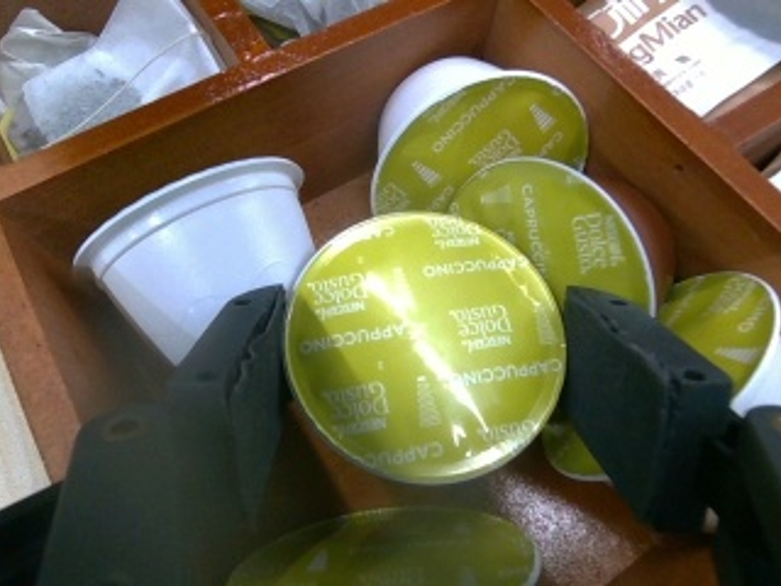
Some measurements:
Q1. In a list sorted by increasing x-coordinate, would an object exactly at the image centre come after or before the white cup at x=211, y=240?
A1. after

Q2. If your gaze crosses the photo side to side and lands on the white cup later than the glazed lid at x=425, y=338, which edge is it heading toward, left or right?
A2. left

